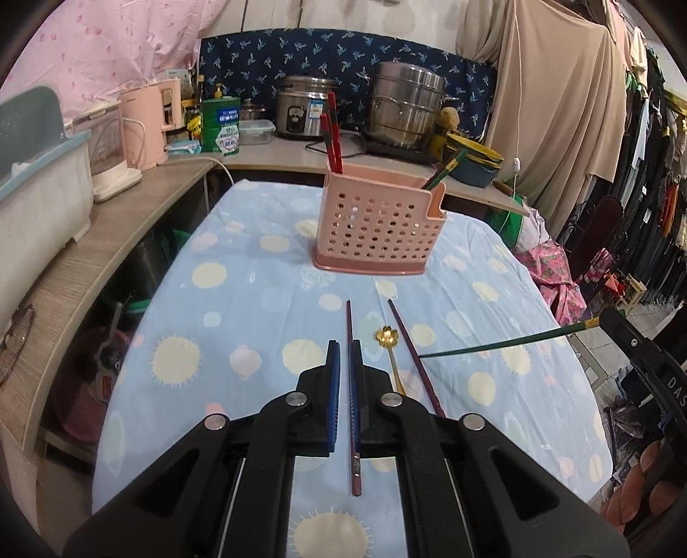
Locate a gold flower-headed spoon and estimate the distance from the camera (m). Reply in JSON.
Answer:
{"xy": [389, 343], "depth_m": 0.304}

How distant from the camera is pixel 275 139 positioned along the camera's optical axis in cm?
88.4

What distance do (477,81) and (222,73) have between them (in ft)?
3.997

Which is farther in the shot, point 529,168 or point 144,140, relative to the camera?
point 529,168

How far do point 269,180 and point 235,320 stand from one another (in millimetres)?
543

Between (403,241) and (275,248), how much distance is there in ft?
0.638

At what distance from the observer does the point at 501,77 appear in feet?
2.590

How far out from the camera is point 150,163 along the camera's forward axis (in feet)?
1.698

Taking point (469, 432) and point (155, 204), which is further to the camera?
point (155, 204)

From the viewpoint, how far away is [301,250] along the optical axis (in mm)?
411

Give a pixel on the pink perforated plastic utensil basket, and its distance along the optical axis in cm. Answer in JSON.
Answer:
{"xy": [377, 227], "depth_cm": 34.9}

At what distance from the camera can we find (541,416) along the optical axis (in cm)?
24.5

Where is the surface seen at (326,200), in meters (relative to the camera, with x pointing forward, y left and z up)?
(0.326, 0.023, 0.100)

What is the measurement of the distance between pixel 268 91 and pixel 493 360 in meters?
1.329

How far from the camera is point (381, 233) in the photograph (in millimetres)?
358

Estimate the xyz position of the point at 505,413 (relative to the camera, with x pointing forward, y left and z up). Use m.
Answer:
(0.249, -0.198, -0.166)

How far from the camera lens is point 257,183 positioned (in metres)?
0.584

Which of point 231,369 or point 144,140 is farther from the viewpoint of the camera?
point 144,140

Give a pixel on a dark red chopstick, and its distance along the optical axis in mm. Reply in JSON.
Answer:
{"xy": [349, 322], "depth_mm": 323}

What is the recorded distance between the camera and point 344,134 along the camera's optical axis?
1.086 metres
